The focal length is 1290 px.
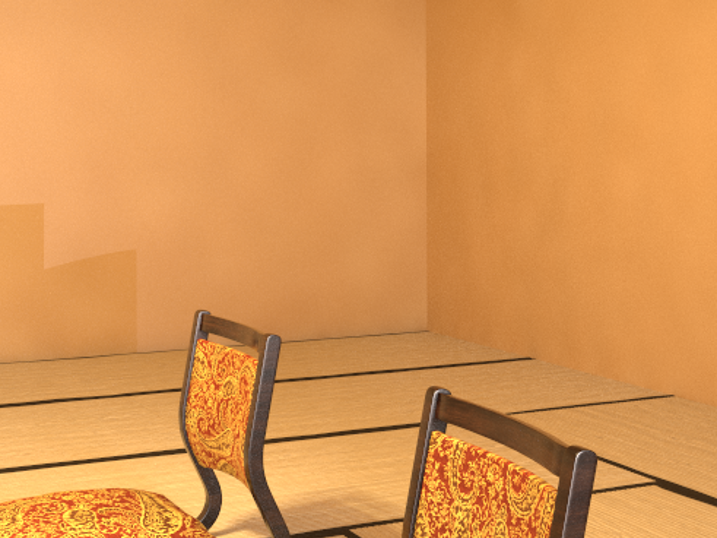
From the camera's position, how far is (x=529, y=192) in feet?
18.5

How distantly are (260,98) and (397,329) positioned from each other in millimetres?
1349

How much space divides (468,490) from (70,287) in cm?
412

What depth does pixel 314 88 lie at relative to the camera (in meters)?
6.20

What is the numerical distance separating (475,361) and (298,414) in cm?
129

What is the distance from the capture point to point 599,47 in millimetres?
5122

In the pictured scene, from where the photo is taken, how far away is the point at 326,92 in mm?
6225

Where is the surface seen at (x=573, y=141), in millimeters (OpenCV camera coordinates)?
(885, -527, 5319)

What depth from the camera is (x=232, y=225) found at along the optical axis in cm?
608

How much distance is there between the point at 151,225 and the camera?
5.91m

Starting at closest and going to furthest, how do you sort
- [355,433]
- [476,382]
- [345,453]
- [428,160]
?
[345,453], [355,433], [476,382], [428,160]

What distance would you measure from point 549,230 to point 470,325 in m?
0.83

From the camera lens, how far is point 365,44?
6292 mm

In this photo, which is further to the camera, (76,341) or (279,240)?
(279,240)

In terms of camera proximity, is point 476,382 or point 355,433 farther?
point 476,382

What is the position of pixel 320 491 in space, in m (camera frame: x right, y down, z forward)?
(-0.10, 0.60, 3.51)

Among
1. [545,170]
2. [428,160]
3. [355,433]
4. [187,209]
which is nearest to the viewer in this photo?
[355,433]

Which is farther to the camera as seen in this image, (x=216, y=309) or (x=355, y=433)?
(x=216, y=309)

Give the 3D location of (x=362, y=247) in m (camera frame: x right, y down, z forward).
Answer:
(0.02, -0.10, 6.37)

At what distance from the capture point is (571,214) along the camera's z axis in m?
5.36

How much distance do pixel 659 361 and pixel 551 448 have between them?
10.8 ft

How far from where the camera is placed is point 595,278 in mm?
5229

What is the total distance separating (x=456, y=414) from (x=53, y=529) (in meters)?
1.03
